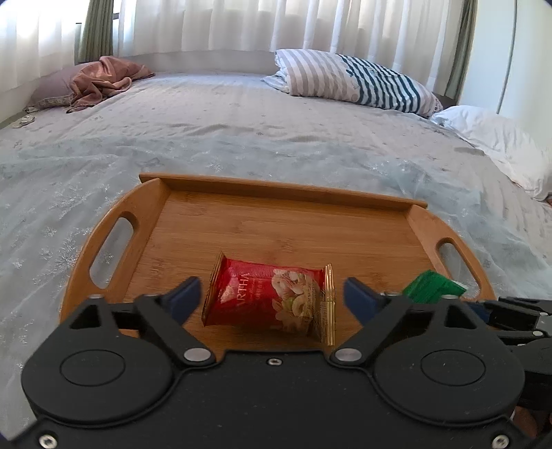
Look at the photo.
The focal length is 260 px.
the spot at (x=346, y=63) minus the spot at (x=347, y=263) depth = 80.8cm
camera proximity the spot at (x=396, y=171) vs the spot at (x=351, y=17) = the spot at (x=396, y=171)
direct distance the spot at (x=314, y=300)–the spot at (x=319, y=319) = 1.3cm
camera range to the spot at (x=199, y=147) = 40.7cm
